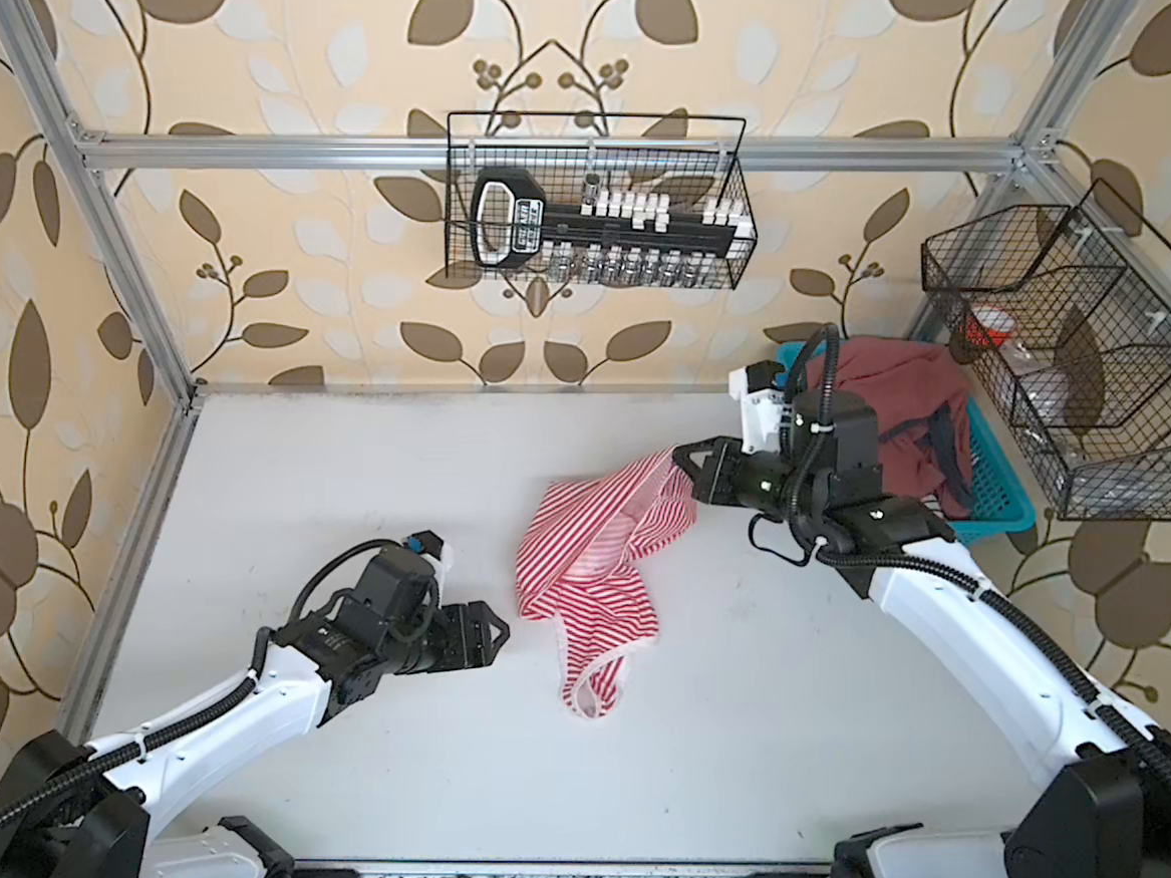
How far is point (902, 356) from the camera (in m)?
1.100
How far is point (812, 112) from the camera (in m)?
0.911
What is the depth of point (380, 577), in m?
0.661
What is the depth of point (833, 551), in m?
0.588
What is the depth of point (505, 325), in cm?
116.2
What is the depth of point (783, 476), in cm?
68.5
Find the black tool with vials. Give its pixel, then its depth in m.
(602, 231), 0.851 m
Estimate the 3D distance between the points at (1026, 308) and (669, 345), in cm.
46.5
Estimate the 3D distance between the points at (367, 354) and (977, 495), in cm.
92.5
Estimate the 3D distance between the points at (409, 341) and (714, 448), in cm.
61.9
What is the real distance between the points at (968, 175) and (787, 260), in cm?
23.9
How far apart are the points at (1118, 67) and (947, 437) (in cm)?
46.9
